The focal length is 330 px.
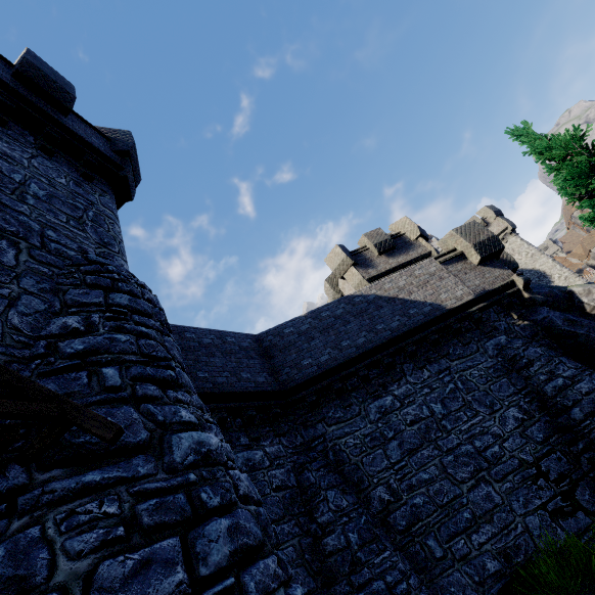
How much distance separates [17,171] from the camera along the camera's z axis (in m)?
6.53

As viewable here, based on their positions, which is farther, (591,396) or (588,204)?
(588,204)

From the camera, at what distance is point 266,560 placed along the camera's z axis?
3500 mm

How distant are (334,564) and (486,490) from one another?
471 cm

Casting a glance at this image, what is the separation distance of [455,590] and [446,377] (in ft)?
18.3

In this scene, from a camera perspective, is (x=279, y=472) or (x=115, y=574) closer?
(x=115, y=574)

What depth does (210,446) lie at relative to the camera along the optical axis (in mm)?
4130

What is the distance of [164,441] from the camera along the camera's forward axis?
150 inches

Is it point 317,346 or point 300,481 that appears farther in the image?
point 317,346

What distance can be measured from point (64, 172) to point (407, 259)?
17.5 metres

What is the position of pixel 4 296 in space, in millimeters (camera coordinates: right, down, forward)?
(-4007, -5, 4370)

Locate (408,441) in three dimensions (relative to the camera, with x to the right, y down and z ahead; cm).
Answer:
(338, 439, 1012)

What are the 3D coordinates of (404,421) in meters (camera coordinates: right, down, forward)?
(3.37, 3.94, 10.49)

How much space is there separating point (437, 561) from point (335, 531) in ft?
8.94

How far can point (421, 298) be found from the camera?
13.0 metres

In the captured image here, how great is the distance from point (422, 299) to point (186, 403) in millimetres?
10529

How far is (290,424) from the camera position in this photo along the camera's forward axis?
1055cm

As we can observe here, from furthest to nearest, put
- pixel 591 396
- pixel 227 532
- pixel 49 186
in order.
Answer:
1. pixel 591 396
2. pixel 49 186
3. pixel 227 532

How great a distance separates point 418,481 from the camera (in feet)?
31.0

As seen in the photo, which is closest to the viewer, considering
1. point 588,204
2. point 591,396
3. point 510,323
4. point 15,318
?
point 15,318

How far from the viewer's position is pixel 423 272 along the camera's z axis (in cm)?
1379

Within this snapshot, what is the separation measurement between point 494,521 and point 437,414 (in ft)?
9.51

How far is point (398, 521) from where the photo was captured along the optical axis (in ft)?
29.1
